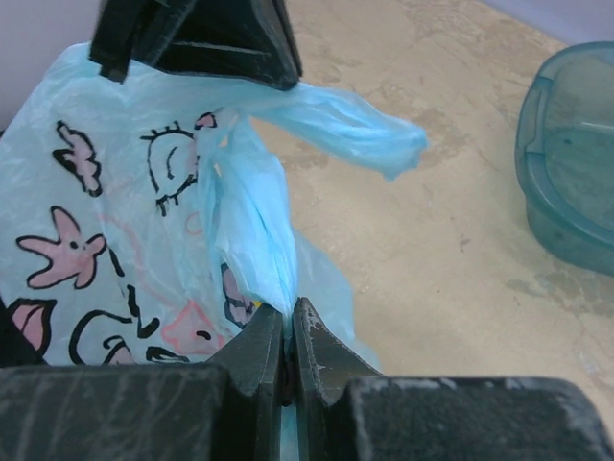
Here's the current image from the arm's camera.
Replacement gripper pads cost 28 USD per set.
Give the depth of the printed bag near (102, 230) relative to the camera.
Answer: 19.9 cm, roughly.
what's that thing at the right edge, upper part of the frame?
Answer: It's a translucent teal plastic container, partly cut off by the frame.
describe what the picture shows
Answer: Black gripper fingers at the bottom pinch a light blue plastic bag with pink cartoon prints over a beige surface, with another black gripper-like part at the top and a teal see-through container on the right.
Is point (485, 293) at less than 53 cm from the camera?
Answer: Yes.
In terms of distance from the camera, by what margin does point (606, 83) exceed point (74, 304)?
Answer: The gap is 24.0 cm.
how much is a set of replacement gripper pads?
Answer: A set costs 28 USD.
